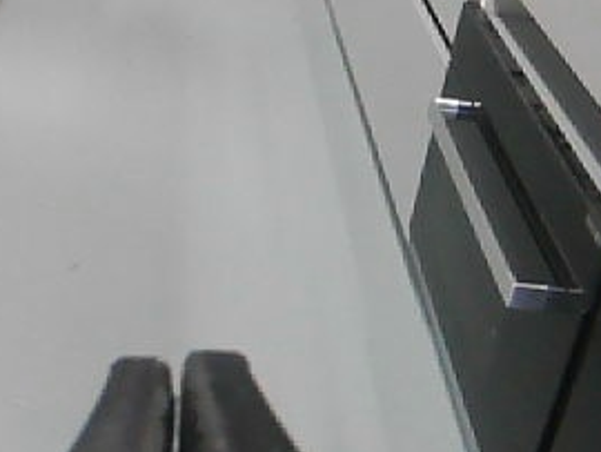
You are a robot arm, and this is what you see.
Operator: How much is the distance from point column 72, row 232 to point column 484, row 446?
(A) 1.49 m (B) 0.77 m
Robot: (B) 0.77 m
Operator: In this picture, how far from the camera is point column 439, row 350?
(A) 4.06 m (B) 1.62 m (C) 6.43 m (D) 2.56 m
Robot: (B) 1.62 m
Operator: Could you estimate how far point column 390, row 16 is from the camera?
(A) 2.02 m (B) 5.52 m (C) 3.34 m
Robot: (A) 2.02 m
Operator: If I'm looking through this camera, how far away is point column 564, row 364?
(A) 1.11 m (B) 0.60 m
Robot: (A) 1.11 m
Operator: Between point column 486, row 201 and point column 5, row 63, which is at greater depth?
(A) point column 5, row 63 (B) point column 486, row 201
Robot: (A) point column 5, row 63
